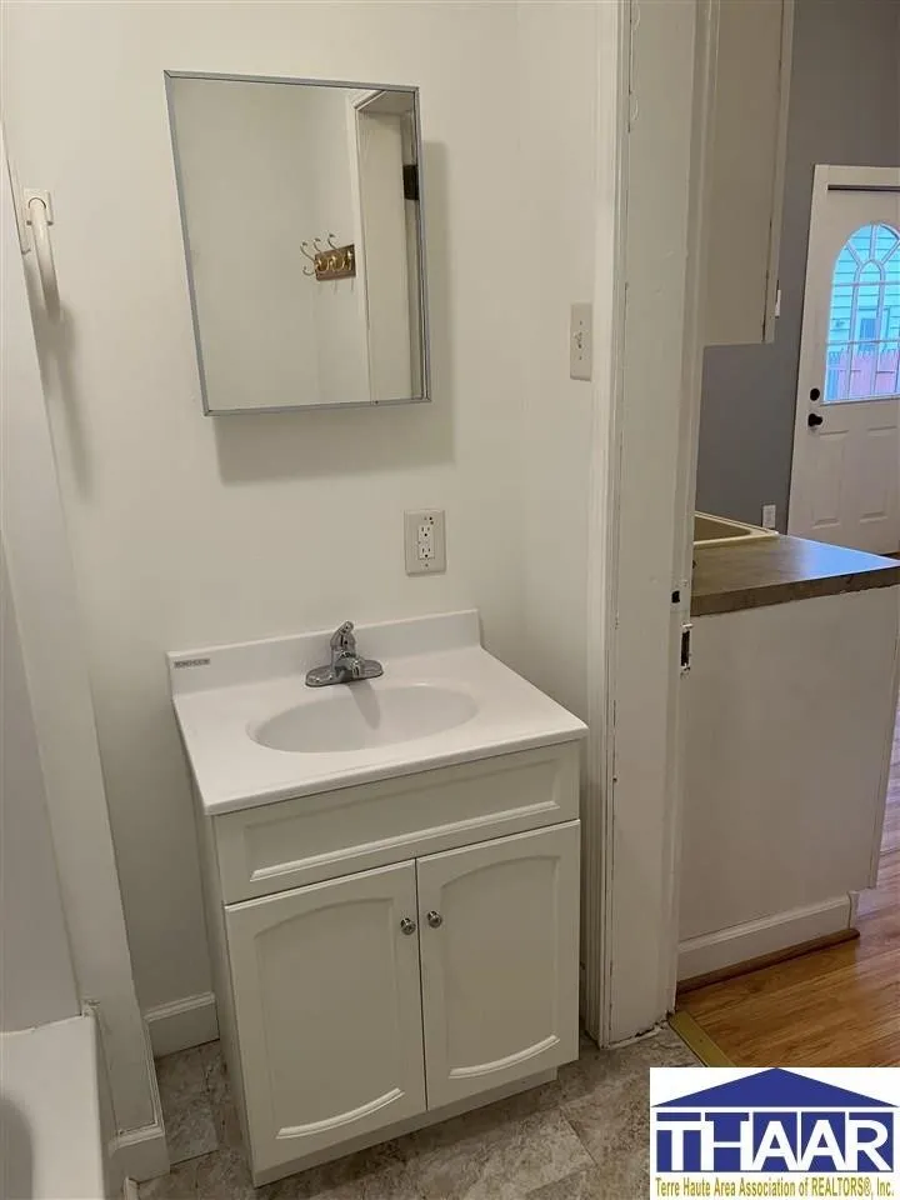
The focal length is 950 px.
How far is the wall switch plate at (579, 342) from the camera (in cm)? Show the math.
Endpoints: (581, 303), (581, 381)
True size ≈ 13.6 cm
Size in pixels = 381 - 303 = 78 px
Depth = focal length × true size / size in pixels = 950 × 13.6 / 78 = 165.6 cm
